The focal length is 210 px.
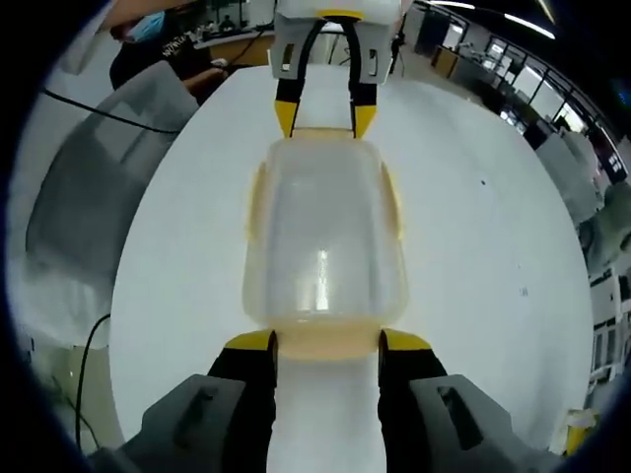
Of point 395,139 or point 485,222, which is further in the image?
point 395,139

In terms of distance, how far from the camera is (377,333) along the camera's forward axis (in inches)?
4.29

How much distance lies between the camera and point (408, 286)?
0.205 metres

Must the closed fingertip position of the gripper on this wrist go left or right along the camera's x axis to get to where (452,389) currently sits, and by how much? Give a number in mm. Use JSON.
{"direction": "right", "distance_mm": 33}

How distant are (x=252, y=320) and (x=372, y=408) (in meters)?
0.145

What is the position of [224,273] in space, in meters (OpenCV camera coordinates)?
(-0.103, 0.035, 0.198)

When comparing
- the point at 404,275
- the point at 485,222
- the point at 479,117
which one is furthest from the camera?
the point at 479,117

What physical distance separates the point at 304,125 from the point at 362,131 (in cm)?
17.3

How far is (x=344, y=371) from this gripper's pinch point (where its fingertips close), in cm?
7.7

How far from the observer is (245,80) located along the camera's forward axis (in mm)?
419

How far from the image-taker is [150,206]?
0.227m

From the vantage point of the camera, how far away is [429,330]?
0.185 metres

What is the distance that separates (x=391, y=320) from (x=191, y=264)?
219 millimetres

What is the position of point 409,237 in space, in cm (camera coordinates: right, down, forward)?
(10.2, -0.2, 23.2)

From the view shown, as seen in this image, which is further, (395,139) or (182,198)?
(395,139)

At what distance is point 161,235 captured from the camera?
0.689 feet

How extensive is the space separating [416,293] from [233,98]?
0.515m

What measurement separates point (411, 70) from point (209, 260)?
3.703 m

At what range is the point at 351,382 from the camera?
0.160 meters

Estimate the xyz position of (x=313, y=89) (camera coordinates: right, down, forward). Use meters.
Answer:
(-0.024, -0.347, 0.389)

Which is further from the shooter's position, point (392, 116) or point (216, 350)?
point (392, 116)

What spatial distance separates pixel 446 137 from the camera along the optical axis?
1.138 ft

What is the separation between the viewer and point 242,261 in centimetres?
20.6

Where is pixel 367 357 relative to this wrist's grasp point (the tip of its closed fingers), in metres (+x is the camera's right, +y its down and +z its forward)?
(0.030, 0.056, 0.045)

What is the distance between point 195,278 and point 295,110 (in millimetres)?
196

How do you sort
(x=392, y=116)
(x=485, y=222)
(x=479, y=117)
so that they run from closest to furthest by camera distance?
(x=485, y=222) < (x=392, y=116) < (x=479, y=117)

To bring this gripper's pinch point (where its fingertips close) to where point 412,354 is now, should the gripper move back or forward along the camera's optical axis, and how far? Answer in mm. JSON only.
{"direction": "back", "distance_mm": 50}
